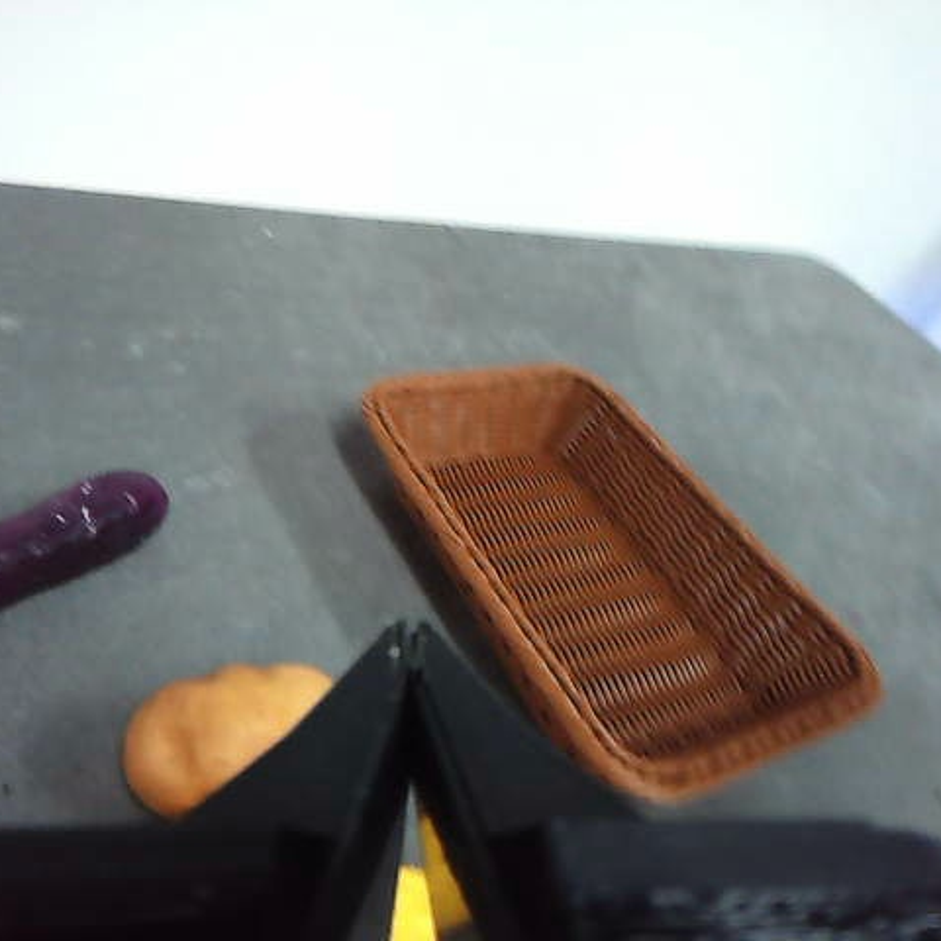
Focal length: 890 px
alignment move for the tuber?
[A] right 7.5 centimetres, up 14.4 centimetres
[B] right 7.5 centimetres, down 14.4 centimetres
[C] left 7.5 centimetres, down 14.4 centimetres
[D] left 7.5 centimetres, up 14.4 centimetres
=> [C]
What side-to-side motion aligns the claw with the eggplant?
[A] right 18.3 centimetres
[B] left 18.3 centimetres
=> [B]
Along the gripper's forward direction, how far do the fingertips have left to the tuber?
[A] 9.5 centimetres
[B] 17.7 centimetres
=> [B]
How far off is the eggplant from whoever took this picture?
[A] 23.4 centimetres
[B] 41.3 centimetres
=> [B]
